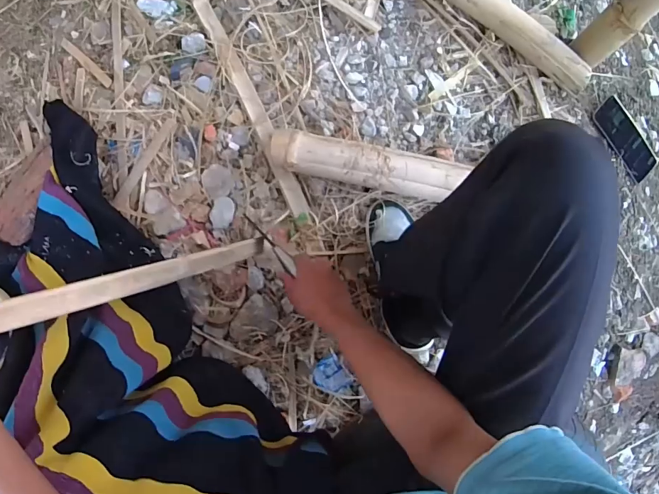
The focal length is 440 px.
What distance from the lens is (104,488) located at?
0.339m

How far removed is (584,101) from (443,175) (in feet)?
1.333

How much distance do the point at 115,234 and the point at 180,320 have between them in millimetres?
193

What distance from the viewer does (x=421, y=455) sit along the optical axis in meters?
0.360

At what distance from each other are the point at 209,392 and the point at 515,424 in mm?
441

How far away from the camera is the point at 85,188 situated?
67.2 cm

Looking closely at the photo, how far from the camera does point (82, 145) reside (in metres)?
0.679

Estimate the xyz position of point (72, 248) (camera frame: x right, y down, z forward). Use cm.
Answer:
(-44.9, 0.4, 67.4)

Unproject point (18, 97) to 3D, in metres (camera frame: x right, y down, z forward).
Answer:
(-0.649, -0.334, 0.721)

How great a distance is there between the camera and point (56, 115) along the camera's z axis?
0.701m

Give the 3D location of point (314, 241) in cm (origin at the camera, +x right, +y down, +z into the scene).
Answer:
(-2.5, -1.0, 74.9)

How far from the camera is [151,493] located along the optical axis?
0.358 meters

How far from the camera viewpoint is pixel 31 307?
326 mm

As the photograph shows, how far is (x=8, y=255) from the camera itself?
700 mm

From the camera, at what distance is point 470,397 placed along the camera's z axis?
1.213 feet
